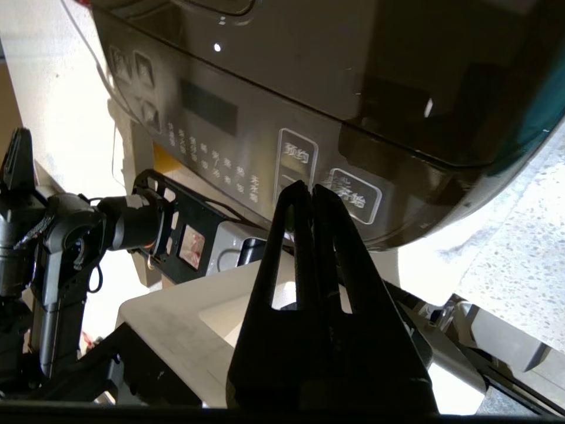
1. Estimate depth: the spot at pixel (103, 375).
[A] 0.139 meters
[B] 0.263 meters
[B]
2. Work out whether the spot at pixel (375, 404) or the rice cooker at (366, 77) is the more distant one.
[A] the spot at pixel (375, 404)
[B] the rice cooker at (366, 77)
[B]
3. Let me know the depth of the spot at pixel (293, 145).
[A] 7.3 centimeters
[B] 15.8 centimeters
[B]
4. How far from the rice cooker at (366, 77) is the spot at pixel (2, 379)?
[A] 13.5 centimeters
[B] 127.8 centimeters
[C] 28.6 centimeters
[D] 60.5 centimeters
[D]
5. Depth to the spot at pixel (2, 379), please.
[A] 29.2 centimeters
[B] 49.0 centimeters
[B]
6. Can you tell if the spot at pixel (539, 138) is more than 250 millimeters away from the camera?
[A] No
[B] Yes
[A]
